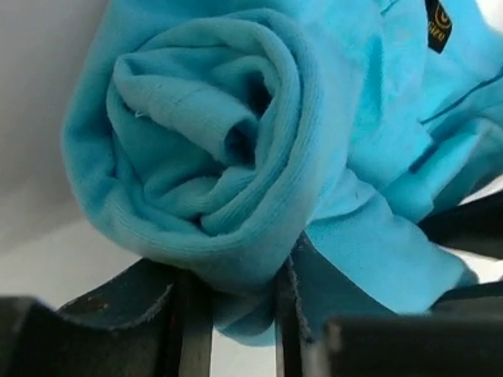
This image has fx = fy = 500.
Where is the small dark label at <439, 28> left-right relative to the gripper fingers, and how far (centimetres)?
7.8 centimetres to the right.

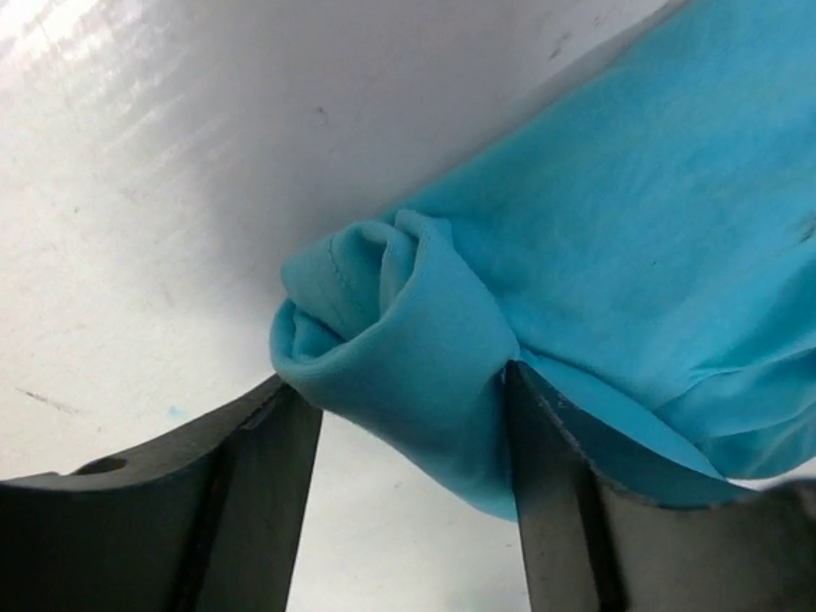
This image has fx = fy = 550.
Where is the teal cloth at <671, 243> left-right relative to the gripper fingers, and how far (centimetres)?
6.8 centimetres to the right.

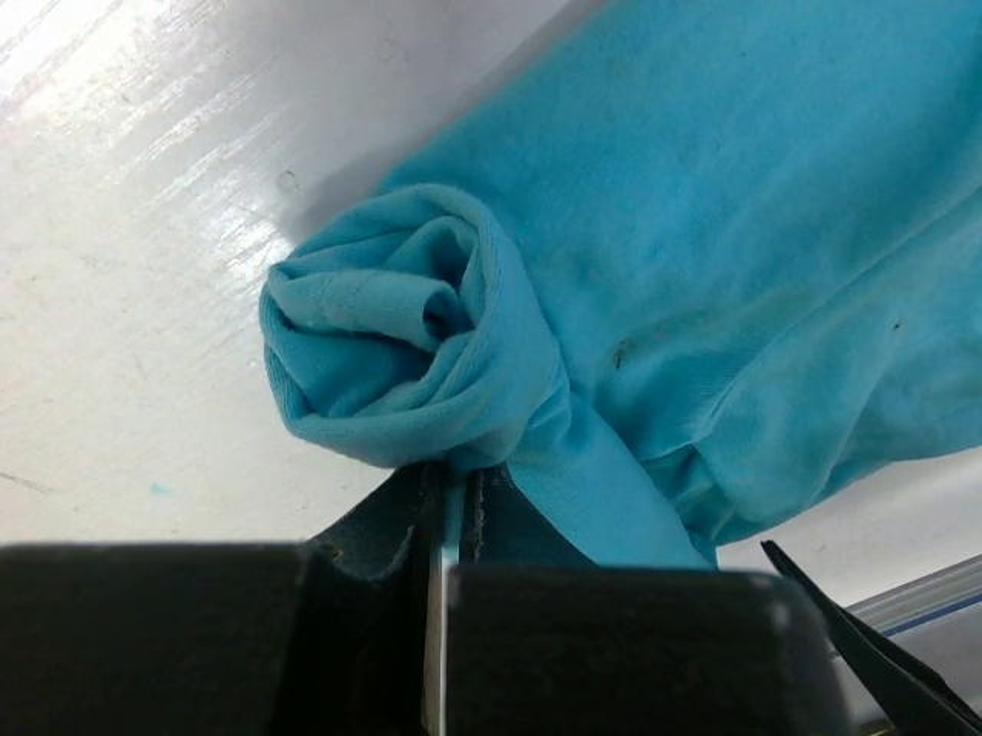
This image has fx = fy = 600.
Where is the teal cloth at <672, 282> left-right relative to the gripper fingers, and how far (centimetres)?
4.9 centimetres to the right.

